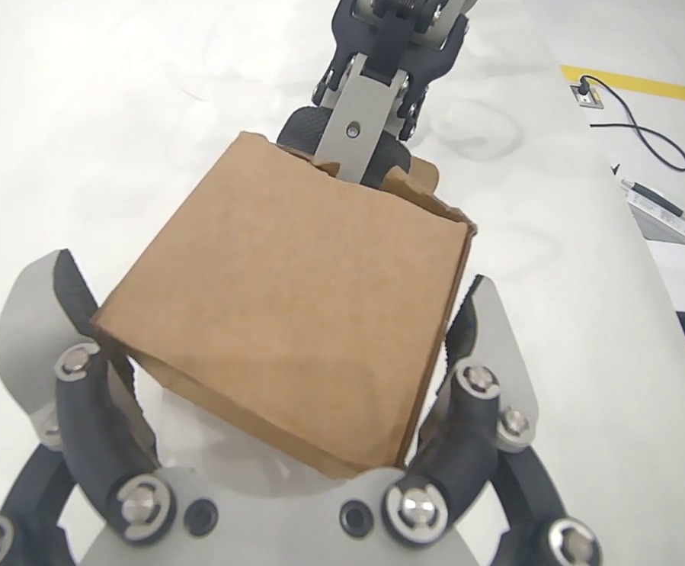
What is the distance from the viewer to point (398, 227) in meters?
0.111

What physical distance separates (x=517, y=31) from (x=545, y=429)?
36.1cm

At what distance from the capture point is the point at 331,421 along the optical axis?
3.30 inches

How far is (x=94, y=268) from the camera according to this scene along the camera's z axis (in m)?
0.169

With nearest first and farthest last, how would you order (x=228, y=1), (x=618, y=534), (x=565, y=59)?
1. (x=618, y=534)
2. (x=228, y=1)
3. (x=565, y=59)

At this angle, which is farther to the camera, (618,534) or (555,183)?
(555,183)

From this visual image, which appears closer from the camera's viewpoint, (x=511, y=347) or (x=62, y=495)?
(x=62, y=495)

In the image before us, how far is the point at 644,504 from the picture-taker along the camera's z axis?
17.2 centimetres

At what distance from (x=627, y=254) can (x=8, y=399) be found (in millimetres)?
339

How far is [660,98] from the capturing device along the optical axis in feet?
4.775

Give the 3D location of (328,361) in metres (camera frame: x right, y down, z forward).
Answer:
(-0.003, 0.019, 0.089)

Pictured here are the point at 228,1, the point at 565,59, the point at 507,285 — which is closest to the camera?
the point at 507,285

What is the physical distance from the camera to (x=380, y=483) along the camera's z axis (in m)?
0.066

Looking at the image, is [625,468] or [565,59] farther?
[565,59]

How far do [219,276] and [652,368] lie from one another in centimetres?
22.7

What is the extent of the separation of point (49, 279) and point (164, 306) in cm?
3.4

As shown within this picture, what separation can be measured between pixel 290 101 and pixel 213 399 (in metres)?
0.227

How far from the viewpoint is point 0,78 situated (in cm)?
21.3

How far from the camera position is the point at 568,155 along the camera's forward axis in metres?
0.276

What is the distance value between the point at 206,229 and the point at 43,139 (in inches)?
7.70

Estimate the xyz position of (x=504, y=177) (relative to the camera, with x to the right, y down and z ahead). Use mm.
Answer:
(107, -70, 253)

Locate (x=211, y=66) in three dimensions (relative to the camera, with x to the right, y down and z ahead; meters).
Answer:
(-0.098, -0.164, 0.254)

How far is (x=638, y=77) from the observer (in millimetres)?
1503
